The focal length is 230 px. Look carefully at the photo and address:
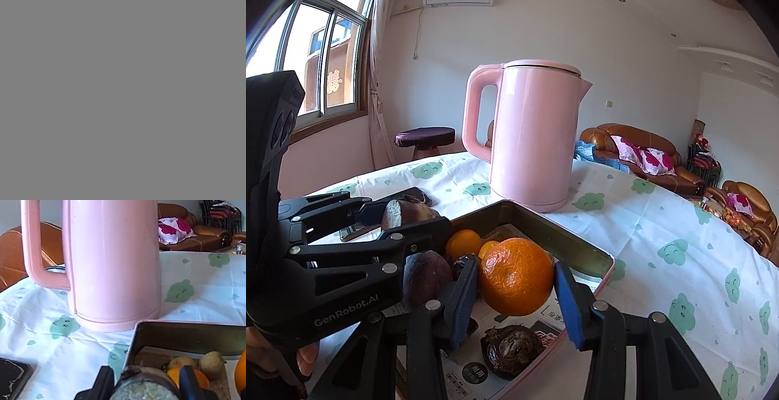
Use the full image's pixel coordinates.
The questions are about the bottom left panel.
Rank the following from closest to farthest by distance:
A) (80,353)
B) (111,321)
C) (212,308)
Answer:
(80,353)
(111,321)
(212,308)

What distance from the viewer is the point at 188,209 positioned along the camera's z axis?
3.921 metres

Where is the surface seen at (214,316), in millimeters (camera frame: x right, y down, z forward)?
(135, 23, 311)

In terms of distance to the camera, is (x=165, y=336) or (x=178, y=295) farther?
(x=178, y=295)

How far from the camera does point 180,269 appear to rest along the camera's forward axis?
40.6 cm

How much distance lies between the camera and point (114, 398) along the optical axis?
3.45 inches

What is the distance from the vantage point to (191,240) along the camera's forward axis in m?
2.779

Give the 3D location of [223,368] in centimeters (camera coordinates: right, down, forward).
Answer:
(10.7, 7.3, 21.4)

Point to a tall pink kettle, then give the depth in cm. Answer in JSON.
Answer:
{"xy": [112, 241], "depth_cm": 26.4}

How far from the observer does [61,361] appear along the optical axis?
0.246 metres

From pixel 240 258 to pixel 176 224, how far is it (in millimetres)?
2679

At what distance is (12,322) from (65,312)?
0.088m

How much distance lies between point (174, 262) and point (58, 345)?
0.265 metres

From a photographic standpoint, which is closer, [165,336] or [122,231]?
[165,336]

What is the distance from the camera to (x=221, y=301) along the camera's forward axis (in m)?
0.358

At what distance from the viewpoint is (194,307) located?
0.339 m

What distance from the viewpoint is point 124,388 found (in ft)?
0.288

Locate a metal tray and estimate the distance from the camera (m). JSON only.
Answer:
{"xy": [203, 332], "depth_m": 0.222}

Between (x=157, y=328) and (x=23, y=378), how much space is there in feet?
0.503
